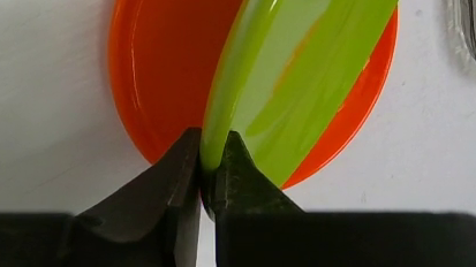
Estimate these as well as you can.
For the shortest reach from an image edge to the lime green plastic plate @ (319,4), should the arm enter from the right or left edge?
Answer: right
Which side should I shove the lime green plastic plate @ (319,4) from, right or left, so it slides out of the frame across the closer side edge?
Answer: left
